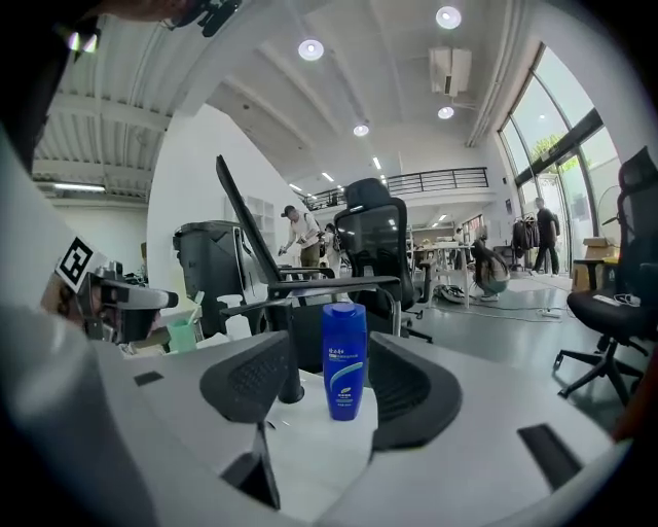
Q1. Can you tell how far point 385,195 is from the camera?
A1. 788 millimetres.

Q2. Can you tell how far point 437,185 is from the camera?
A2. 4427 millimetres.

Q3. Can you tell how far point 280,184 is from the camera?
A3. 3446 millimetres.

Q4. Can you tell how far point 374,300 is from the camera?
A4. 893 millimetres.

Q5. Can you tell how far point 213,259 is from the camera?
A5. 1050 millimetres.

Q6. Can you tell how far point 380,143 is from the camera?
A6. 4924 millimetres.

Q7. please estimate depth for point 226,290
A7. 1130 millimetres.

